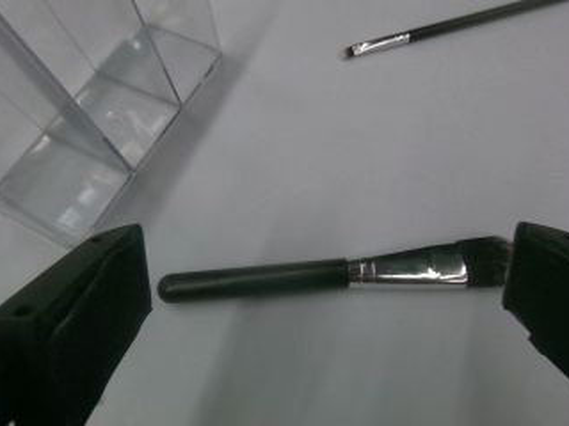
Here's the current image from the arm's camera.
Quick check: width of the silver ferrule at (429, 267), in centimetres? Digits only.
1.3
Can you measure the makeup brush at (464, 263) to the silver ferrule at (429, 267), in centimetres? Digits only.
1.4
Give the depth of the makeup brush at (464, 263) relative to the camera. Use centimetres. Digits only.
14.9
